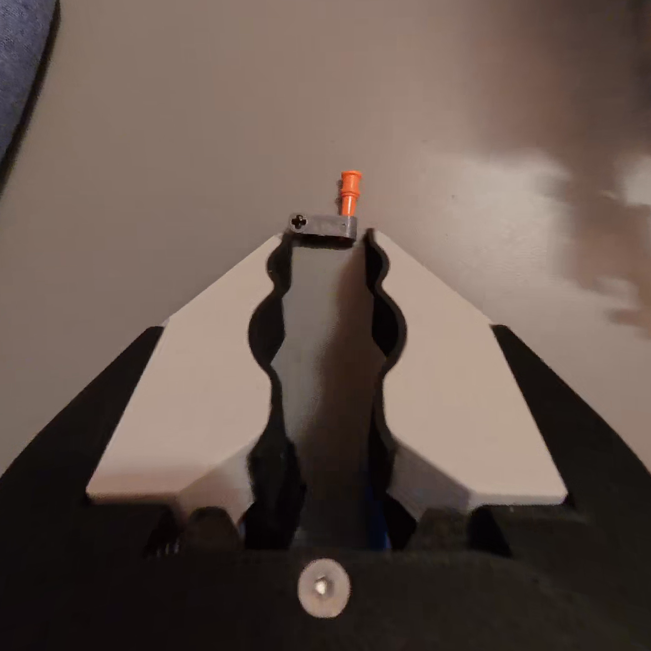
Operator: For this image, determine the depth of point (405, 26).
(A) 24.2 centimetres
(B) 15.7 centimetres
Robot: B
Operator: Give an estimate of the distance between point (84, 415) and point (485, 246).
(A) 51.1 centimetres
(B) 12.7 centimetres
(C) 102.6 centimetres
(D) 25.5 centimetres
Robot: B
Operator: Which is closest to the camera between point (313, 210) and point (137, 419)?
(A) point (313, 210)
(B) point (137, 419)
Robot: B
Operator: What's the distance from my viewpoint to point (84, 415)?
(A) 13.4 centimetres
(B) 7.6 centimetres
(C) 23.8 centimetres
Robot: B
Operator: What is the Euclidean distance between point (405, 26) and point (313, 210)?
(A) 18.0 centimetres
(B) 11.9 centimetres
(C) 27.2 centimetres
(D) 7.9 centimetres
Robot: D
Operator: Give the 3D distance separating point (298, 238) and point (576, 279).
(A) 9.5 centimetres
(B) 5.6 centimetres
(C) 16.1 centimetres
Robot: A
